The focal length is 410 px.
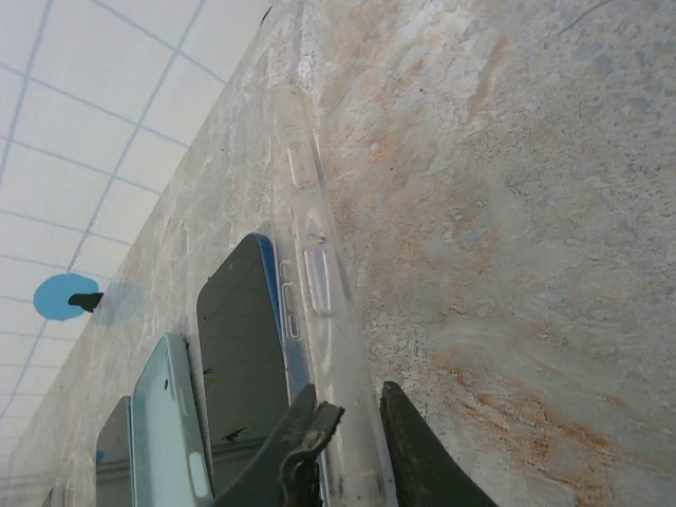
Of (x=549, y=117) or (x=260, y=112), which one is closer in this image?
(x=549, y=117)

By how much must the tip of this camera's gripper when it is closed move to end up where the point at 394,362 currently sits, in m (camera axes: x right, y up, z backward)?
(0.016, -0.002, -0.045)

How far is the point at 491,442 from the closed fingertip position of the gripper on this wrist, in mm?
44

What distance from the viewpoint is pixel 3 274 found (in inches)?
16.43

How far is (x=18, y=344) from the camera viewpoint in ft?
1.648

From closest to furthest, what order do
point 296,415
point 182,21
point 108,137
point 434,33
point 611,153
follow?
point 296,415, point 611,153, point 434,33, point 182,21, point 108,137

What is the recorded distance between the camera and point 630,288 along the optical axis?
95mm

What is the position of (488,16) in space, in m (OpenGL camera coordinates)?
(0.051, 0.083, -0.143)

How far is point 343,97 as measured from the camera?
0.196 metres

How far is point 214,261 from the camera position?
26.0 centimetres

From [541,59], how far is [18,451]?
2.735 feet

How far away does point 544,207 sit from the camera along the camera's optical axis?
11.4cm

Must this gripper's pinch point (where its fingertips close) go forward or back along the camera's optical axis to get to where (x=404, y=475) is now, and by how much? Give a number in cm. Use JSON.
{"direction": "back", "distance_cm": 3.5}

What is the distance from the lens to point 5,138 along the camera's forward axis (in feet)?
1.054

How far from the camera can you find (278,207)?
0.218 metres

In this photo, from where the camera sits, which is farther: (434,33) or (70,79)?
(70,79)

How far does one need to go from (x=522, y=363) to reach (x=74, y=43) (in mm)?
346

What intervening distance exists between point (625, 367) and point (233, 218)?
0.214m

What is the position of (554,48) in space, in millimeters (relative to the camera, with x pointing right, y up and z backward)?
(63, 62, -122)

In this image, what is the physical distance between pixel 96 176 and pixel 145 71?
11.2 cm

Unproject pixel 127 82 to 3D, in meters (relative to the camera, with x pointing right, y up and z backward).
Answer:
(-0.167, 0.133, -0.318)

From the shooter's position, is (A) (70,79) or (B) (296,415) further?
(A) (70,79)

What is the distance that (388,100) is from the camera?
172mm

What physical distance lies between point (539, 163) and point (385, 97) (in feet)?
0.260

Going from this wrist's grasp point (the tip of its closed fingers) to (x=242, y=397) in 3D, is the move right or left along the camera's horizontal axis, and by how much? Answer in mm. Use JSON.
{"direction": "left", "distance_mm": 47}

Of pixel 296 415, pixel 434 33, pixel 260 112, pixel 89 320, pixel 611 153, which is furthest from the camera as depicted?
pixel 89 320

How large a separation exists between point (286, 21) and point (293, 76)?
52mm
